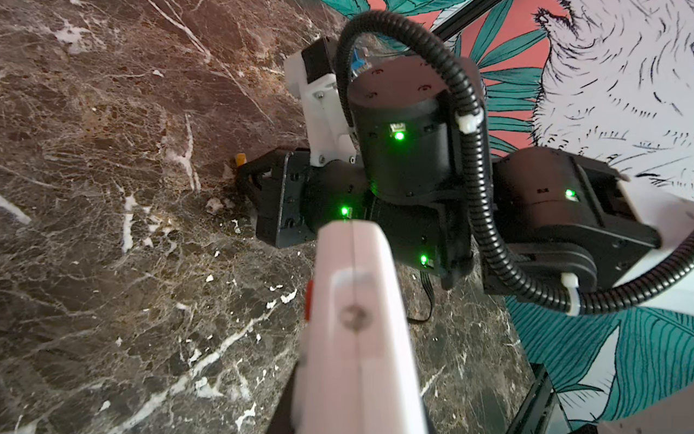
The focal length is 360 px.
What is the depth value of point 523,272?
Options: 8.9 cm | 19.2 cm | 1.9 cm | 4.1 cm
19.2 cm
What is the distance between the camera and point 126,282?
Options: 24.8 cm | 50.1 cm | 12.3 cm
24.8 cm
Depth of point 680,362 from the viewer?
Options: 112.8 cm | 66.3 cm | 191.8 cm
66.3 cm
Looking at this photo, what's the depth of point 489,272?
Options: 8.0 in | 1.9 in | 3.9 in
8.0 in
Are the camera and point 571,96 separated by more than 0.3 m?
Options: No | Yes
Yes
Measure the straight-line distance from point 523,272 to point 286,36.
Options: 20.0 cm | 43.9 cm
43.9 cm
